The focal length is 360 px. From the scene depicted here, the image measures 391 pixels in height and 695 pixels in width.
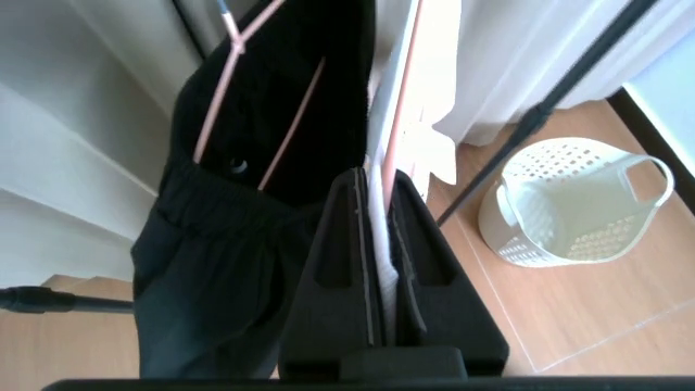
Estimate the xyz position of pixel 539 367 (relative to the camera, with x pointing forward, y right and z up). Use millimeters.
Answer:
(1146, 637, -571)

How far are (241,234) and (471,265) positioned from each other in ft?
3.91

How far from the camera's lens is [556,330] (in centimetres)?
119.3

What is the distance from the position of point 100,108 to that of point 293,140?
0.37 metres

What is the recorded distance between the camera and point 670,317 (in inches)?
47.33

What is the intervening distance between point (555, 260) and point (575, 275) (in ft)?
1.17

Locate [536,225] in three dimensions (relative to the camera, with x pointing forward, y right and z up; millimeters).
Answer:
(1285, 702, -114)

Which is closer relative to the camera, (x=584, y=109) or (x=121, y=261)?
(x=121, y=261)

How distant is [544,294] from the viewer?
4.061ft

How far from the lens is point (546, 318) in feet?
3.96

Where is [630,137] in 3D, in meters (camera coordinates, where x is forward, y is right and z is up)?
(1.423, 1.162, 0.232)

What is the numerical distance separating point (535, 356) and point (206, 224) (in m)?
1.30

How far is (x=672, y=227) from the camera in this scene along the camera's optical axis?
1.32 metres

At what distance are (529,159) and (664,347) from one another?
78.2 centimetres

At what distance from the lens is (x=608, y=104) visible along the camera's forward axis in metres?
1.49

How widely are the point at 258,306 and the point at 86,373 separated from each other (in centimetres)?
121.0

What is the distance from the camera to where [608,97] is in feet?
4.85

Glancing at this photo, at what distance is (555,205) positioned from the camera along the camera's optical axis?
4.229 feet

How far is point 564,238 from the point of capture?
1.25 m
